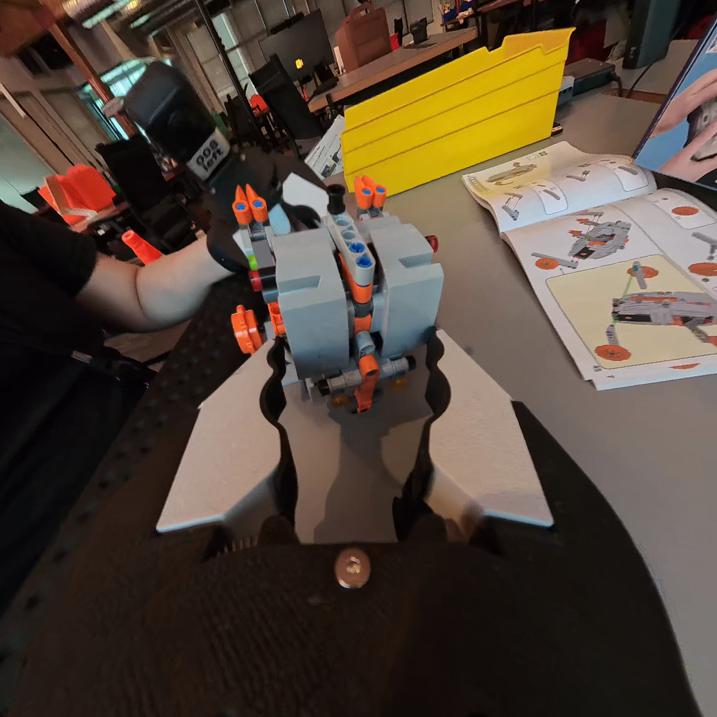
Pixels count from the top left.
Which one is closer to the lens, the point at <657, 25> or the model located at <314, 310>, in this image?
The model located at <314, 310>
Which one is closer to the lens, the yellow bin located at <446, 116> or the point at <542, 6>, in this image?
The yellow bin located at <446, 116>
Which one is closer to the lens, the point at <51, 427> or the point at <354, 78>, in this image?
The point at <51, 427>
